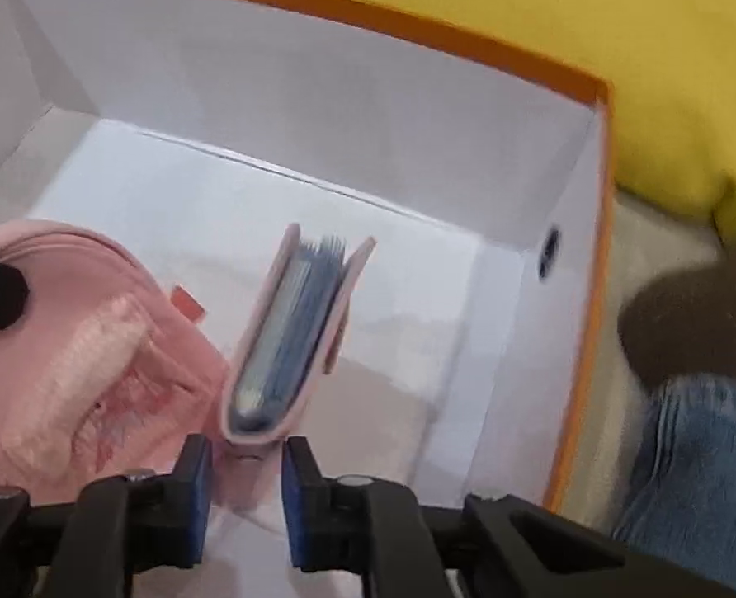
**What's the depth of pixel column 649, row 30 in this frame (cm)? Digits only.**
27.2

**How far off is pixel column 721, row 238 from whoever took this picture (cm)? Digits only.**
32.7

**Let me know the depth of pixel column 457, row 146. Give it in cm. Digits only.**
27.1

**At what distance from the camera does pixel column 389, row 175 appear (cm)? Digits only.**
29.6

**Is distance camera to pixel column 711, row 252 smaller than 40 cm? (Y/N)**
Y

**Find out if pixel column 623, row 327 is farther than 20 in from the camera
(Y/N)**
N

